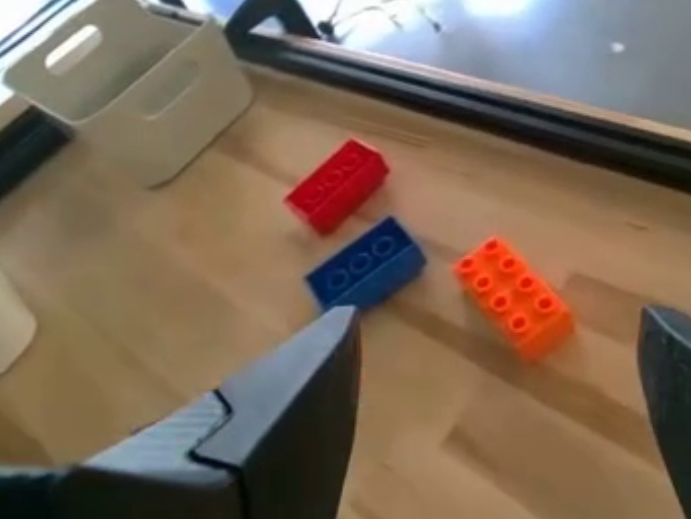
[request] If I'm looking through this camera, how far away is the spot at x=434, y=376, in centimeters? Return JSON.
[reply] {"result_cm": 34.1}
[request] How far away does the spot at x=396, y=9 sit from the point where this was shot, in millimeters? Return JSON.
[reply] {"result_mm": 2338}
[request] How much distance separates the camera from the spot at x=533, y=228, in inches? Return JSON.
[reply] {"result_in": 14.5}
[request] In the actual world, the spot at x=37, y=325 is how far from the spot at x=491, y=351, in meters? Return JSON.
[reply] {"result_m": 0.343}
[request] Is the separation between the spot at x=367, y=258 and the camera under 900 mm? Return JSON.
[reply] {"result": true}
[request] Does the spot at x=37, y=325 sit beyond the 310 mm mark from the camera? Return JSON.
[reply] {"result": true}
